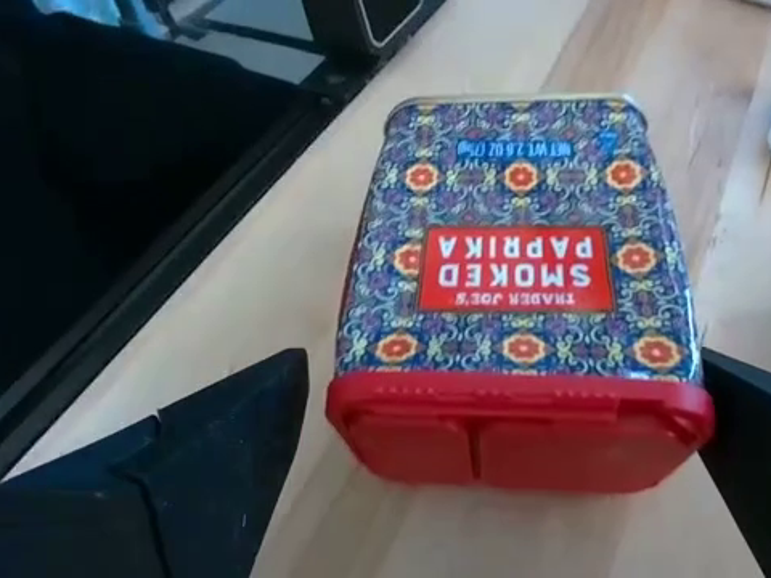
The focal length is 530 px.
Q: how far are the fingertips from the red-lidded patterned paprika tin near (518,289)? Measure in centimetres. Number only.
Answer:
2.1
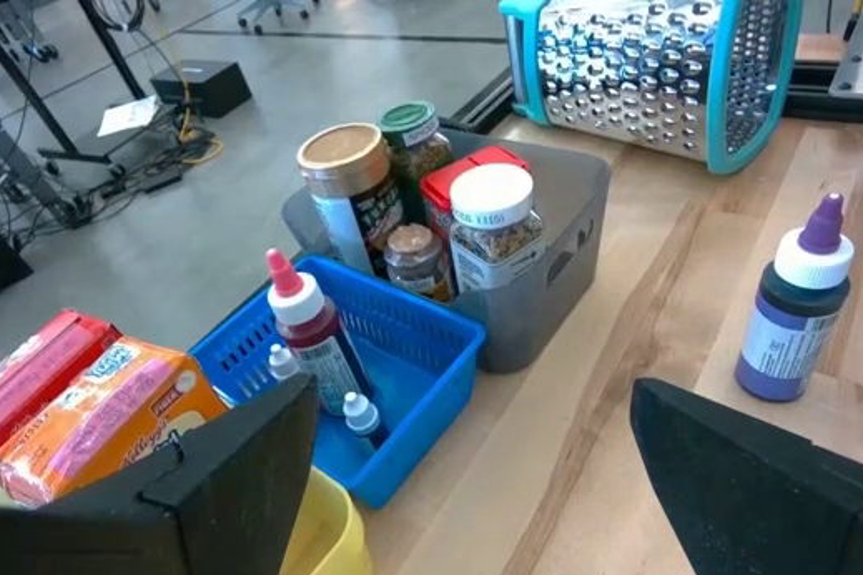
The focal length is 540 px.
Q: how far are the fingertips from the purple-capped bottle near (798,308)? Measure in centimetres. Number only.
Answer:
19.8
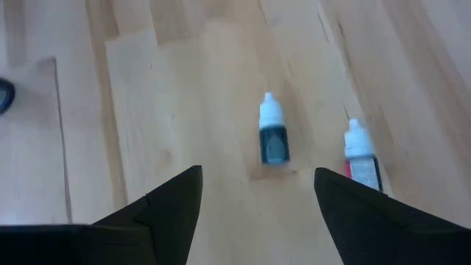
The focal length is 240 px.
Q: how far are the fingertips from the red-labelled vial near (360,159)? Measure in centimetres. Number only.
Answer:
7.6
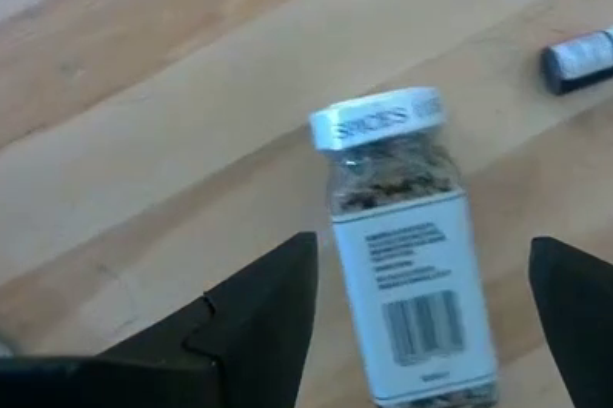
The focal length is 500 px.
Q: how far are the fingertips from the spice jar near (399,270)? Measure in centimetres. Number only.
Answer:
4.7
